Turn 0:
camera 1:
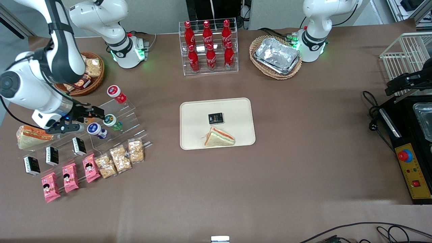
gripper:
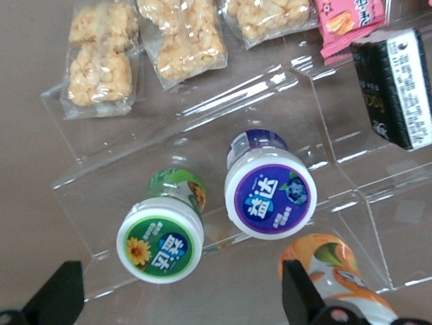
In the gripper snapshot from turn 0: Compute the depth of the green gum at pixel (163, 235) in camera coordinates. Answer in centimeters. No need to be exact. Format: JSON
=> {"result_cm": 21}
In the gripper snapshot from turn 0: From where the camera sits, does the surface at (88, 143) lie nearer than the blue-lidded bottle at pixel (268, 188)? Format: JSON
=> {"result": false}
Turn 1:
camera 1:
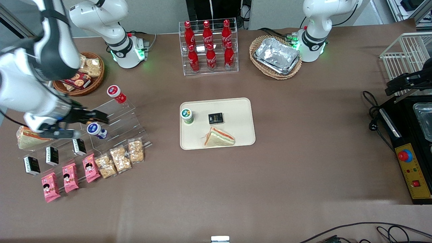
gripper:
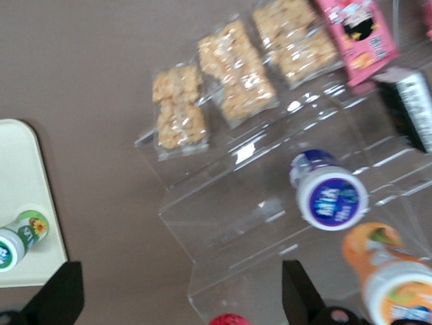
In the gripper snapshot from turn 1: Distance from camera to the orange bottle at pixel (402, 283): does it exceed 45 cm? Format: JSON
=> {"result": false}
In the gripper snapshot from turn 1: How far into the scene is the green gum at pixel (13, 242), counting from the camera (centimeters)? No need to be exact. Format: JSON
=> {"result_cm": 44}
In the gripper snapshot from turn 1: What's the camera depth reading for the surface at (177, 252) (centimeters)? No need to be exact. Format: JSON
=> {"result_cm": 52}
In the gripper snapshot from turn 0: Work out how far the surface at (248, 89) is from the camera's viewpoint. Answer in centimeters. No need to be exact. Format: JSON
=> {"result_cm": 35}
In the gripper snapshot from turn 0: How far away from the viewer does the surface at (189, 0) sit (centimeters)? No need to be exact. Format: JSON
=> {"result_cm": 29}
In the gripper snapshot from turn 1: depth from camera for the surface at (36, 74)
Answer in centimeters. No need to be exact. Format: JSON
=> {"result_cm": 45}
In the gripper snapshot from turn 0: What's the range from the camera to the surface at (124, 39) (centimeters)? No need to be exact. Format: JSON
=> {"result_cm": 31}
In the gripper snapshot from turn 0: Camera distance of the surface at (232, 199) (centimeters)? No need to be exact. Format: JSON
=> {"result_cm": 20}
